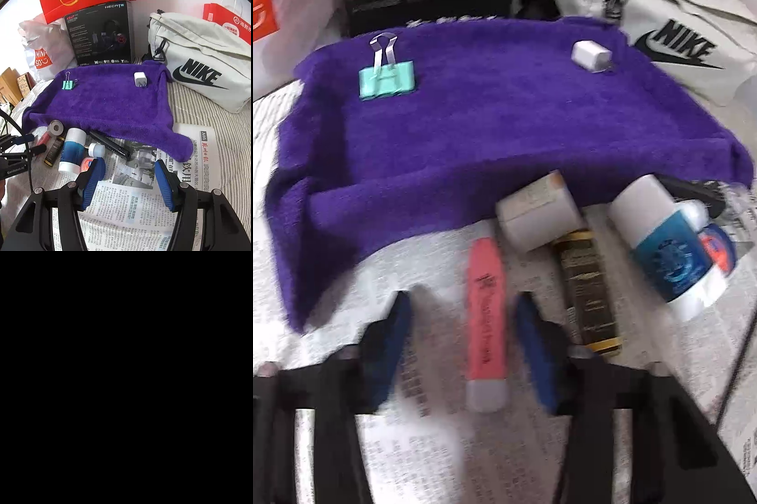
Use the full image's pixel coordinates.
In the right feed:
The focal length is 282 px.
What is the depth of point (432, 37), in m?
0.228
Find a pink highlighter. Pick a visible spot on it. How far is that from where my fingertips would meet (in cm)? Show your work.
Where the fingertips would meet: pixel (463, 300), depth: about 13.1 cm
Pink highlighter: pixel (487, 321), depth: about 11.5 cm
Forward = object depth - fingertip depth = 11.5 - 13.1 = -1.6 cm
Right of the fingertips: about 1.1 cm
Down from the fingertips: about 0.5 cm
Straight-line distance = sqrt(forward^2 + right^2 + down^2) = sqrt((-1.6)^2 + 1.1^2 + 0.5^2) = 2.0 cm
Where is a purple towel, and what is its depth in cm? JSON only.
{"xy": [513, 128], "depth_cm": 18.3}
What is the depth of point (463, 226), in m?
0.146
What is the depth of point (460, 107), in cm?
19.7
